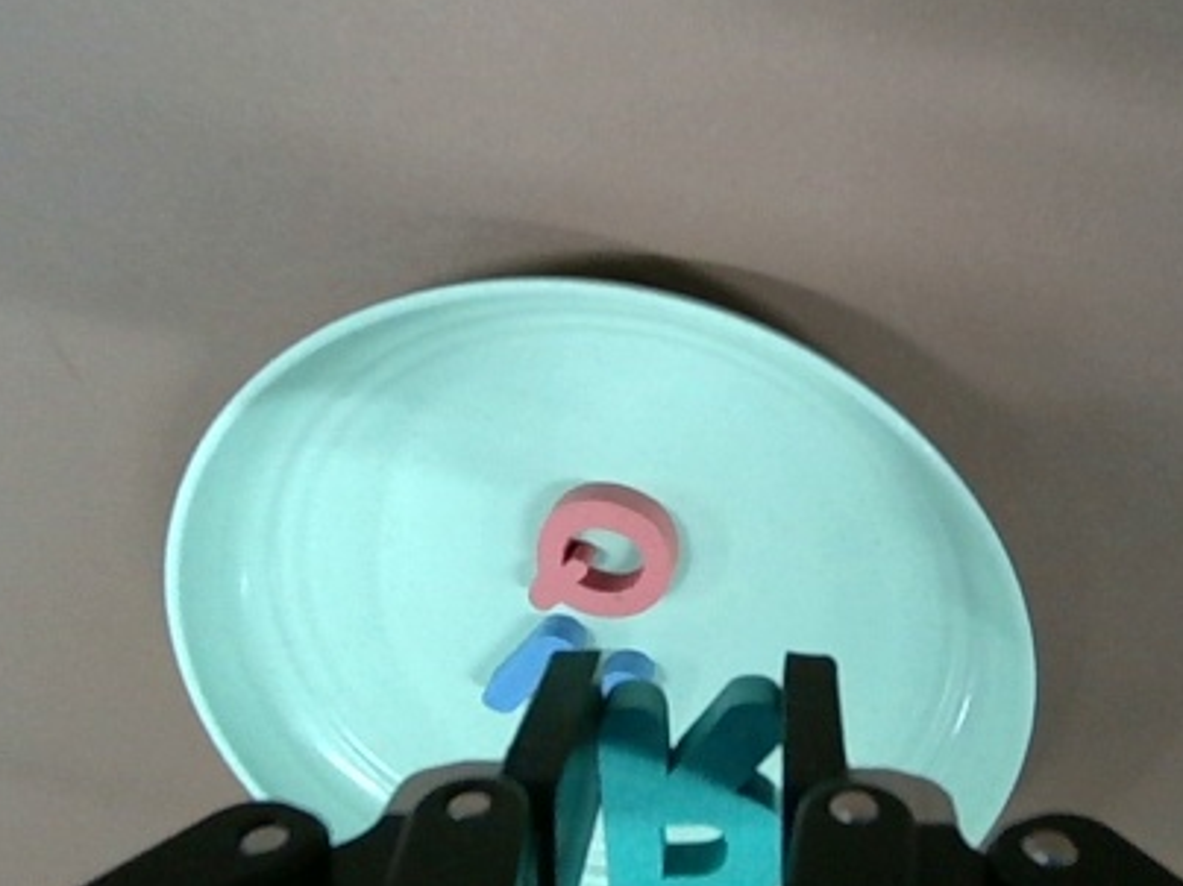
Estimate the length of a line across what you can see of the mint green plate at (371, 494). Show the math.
Actual span: about 18.5 cm
Opposite edges: (168, 558), (1005, 558)
Apparent span = 1005 - 168 = 837 px
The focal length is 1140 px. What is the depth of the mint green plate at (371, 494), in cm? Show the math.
Depth = focal length * actual span / apparent span = 1140 * 18.5 / 837 = 25.2 cm
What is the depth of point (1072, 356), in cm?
24.3
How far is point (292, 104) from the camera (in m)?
0.24
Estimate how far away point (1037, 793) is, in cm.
29.4
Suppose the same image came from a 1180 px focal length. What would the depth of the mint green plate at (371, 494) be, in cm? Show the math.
Depth = focal length * actual span / apparent span = 1180 * 18.5 / 837 = 26.1 cm
